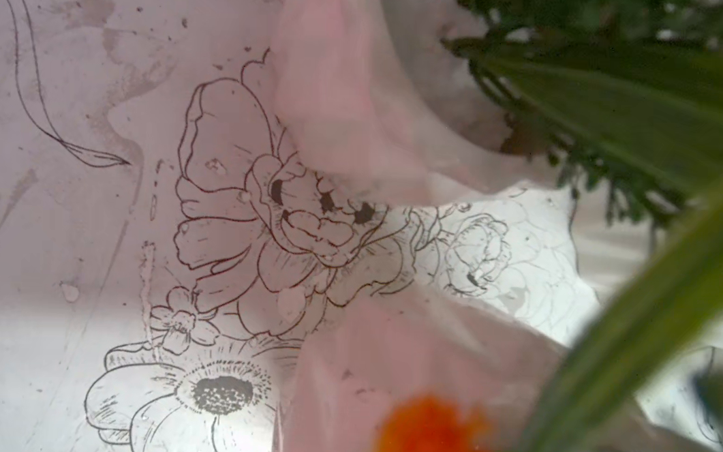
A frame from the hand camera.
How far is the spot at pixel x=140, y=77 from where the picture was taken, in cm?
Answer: 15.6 cm.
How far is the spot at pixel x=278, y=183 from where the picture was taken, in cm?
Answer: 17.2 cm.
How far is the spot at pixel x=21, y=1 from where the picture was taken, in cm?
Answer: 14.4 cm.
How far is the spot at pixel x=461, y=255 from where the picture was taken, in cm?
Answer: 19.8 cm.
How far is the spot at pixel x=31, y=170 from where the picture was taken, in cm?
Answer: 14.5 cm.
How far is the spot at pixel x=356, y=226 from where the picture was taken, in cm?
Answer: 18.3 cm.
